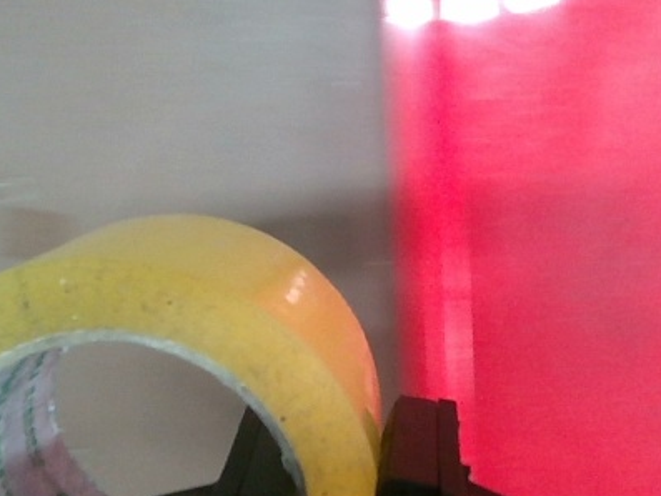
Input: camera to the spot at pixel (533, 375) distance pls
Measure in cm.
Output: ~29.6 centimeters
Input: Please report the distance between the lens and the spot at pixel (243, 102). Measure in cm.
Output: ~28.0 centimeters
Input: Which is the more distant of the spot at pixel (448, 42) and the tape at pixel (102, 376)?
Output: The tape at pixel (102, 376)
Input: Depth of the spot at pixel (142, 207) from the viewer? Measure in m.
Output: ~0.293 meters
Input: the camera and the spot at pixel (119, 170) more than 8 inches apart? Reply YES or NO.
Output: YES
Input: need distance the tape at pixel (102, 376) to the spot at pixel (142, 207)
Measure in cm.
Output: ~8.3 centimeters
